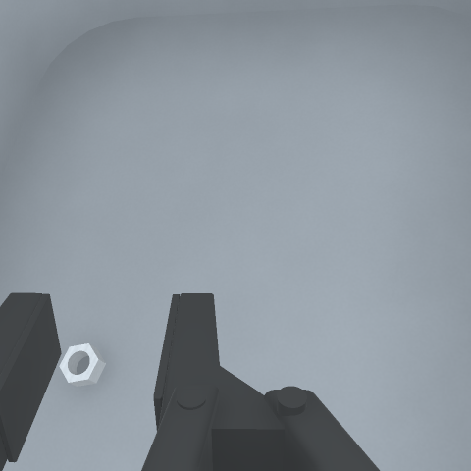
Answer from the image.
Does the hand's line of travel pass the tray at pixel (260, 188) at a distance of 2 inches or less?
Yes
Measure the sideways offset of the spot at pixel (410, 230) from the jaws. A rough figure will do. Tell me briefly.
About 3 inches right, I think.
does the gripper need to shift right to line up with the nut
No
the spot at pixel (58, 99) relative to the jaws, all three axes please
A rough figure will do. Answer in a sentence.
It's 2 inches left, 1 inch up and 4 inches forward.
